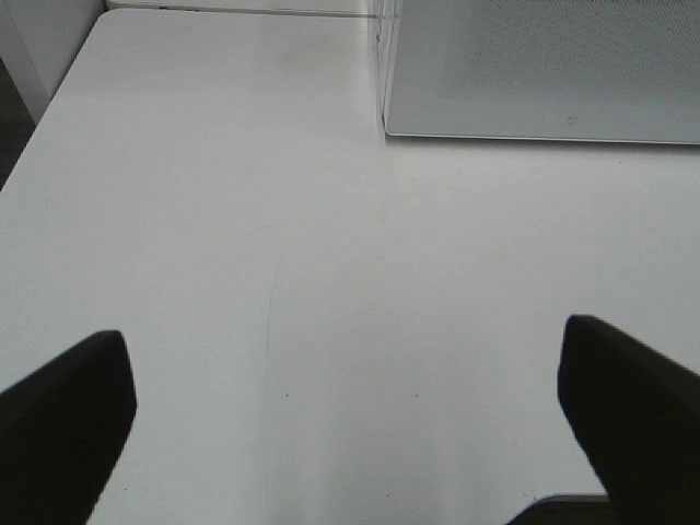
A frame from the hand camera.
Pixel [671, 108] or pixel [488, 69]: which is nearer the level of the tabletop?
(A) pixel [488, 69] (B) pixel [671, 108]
(B)
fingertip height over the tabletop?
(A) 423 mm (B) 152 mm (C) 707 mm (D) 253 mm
(D)
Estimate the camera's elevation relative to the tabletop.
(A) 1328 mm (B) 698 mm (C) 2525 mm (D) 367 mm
(D)
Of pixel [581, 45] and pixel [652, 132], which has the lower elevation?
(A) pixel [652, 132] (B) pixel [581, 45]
(A)
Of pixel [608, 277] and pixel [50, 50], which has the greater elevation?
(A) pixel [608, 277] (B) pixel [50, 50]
(B)
